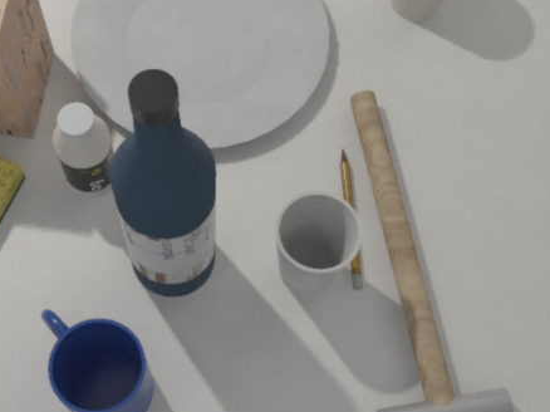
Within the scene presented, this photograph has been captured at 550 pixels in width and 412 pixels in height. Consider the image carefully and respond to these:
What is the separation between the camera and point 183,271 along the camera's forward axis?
719 millimetres

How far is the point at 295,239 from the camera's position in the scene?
78.4 cm

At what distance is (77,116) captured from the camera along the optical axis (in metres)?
0.72

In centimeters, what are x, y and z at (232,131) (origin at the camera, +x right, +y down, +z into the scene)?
(-4.0, -7.1, 83.1)

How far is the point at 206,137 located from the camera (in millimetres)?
826

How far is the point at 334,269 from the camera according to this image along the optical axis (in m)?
0.70

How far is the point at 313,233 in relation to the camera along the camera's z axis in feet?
2.56

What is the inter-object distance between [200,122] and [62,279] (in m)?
0.20

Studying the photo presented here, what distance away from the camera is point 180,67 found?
2.838 ft

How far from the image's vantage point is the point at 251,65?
87.1cm

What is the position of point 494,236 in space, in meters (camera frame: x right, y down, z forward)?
(0.202, 0.029, 0.823)

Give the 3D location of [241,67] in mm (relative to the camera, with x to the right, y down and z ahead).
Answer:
(-33, -137, 869)

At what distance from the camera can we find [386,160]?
0.82m
